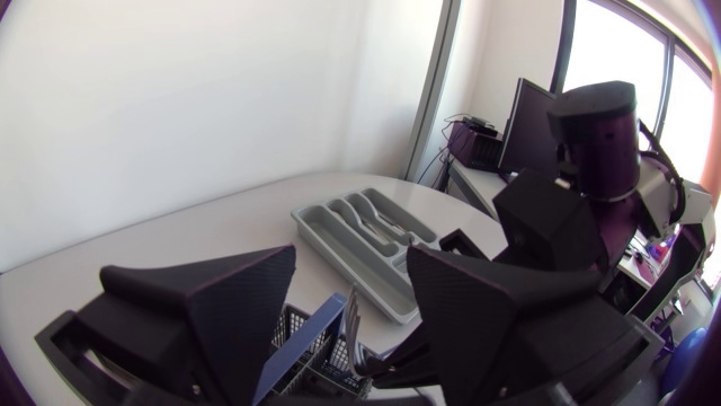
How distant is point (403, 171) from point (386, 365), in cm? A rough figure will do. roughly 93cm
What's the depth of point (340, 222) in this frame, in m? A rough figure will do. roughly 0.59m
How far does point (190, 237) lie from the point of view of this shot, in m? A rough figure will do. roughly 0.51m
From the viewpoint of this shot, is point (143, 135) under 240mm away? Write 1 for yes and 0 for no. 0
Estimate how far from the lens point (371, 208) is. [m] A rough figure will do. roughly 0.69m
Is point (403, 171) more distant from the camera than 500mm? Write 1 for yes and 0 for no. 1
